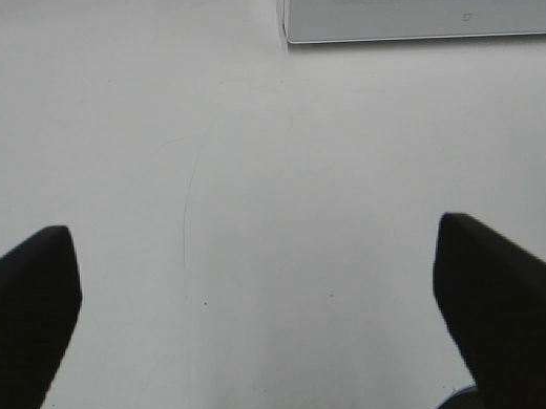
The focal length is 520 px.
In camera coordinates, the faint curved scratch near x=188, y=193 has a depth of 42.7 cm.
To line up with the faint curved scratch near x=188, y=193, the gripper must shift left.
